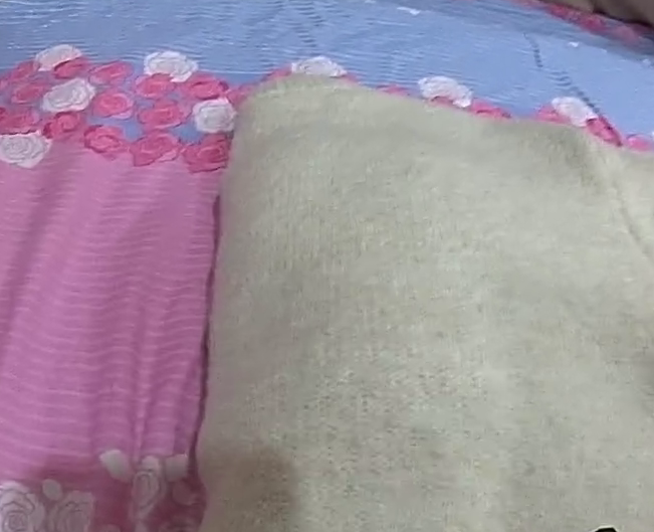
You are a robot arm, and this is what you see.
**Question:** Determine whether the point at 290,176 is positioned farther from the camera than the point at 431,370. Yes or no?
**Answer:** yes

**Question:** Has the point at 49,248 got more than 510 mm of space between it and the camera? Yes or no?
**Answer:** no

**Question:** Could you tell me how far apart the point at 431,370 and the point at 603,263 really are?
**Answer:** 97 mm

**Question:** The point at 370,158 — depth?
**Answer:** 260 mm

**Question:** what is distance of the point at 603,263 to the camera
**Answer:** 232 mm

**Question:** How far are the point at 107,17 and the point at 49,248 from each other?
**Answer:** 245 mm

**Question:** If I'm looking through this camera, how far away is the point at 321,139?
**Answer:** 278 mm

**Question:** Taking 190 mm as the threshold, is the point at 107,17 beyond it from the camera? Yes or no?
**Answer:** yes

